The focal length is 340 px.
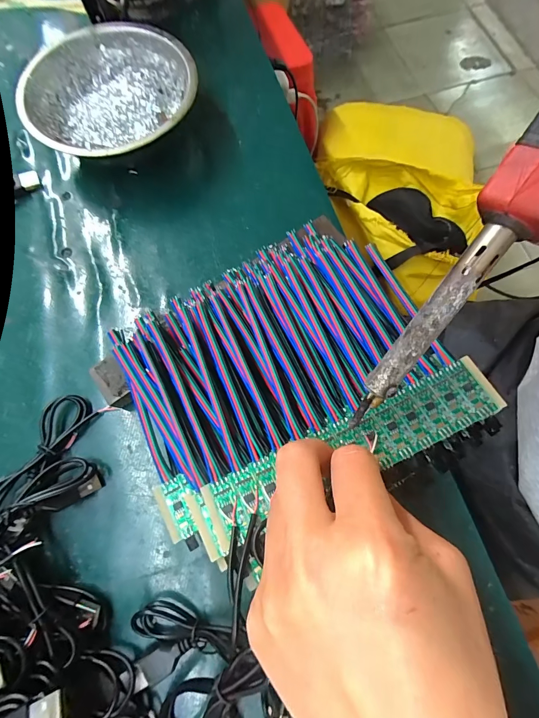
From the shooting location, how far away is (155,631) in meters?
0.185

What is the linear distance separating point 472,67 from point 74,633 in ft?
6.432

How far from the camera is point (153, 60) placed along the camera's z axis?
280mm

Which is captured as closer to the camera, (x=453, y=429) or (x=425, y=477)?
(x=453, y=429)

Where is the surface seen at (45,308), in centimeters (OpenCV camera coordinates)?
(-15.9, -3.6, 24.1)

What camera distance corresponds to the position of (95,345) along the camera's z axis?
234 mm

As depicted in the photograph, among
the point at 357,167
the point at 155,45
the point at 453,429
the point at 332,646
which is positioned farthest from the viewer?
the point at 357,167

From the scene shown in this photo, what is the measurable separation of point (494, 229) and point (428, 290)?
2.610ft

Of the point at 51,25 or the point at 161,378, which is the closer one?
the point at 161,378

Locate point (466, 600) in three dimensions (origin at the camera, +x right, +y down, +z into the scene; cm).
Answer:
(6.2, 7.6, 10.6)

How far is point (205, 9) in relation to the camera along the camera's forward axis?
33.6cm

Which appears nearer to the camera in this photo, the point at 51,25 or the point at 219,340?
the point at 219,340

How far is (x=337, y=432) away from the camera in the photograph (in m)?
0.185

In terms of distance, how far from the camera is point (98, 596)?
0.191 metres

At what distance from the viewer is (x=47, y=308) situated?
0.241m

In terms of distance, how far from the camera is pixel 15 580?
0.584 feet

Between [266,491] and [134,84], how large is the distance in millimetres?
318

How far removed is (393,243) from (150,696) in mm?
885

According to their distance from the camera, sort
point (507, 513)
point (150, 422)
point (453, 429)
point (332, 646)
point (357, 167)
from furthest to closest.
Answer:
point (357, 167), point (507, 513), point (150, 422), point (453, 429), point (332, 646)

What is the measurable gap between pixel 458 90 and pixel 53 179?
162.7 cm

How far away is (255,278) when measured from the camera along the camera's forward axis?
0.700ft

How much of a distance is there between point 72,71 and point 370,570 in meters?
0.396

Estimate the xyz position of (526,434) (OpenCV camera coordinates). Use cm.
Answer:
(19.9, 5.8, 26.2)
